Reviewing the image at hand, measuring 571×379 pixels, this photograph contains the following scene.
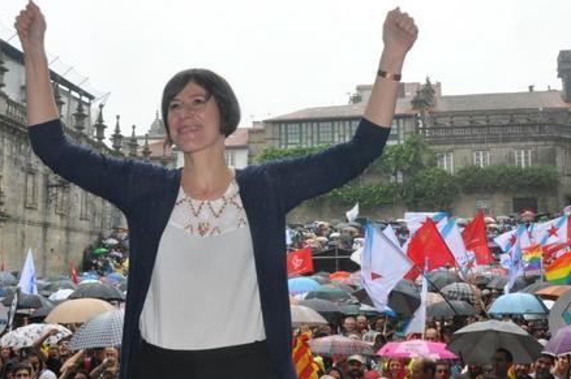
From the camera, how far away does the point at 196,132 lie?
2592 millimetres

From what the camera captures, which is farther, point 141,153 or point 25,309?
point 141,153

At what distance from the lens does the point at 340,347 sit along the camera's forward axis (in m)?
10.7

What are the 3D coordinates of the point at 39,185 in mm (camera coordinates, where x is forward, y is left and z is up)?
(42373, 12680, 215)

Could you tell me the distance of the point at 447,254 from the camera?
596 inches

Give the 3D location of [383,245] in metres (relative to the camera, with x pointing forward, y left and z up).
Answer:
(13.36, -1.65, -0.94)

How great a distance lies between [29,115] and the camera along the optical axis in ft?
8.63

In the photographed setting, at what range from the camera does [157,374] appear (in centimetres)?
238

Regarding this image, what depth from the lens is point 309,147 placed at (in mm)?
66624

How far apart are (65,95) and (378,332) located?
144 feet

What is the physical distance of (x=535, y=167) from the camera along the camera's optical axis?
2469 inches

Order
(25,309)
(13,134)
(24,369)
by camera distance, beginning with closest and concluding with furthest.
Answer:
(24,369) < (25,309) < (13,134)

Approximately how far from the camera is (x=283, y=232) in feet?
8.27

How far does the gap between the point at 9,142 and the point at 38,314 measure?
2523cm

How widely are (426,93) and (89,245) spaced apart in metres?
35.4

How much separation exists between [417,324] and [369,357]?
3.78 feet

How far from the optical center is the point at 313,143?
228ft

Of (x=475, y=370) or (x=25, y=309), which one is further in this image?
(x=25, y=309)

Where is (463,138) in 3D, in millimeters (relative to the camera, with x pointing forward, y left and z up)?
(65189, -14622, 4176)

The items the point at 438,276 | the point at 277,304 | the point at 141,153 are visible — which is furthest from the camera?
the point at 141,153

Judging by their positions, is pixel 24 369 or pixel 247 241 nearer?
pixel 247 241

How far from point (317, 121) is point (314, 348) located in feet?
195

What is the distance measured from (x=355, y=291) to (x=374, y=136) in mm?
18518
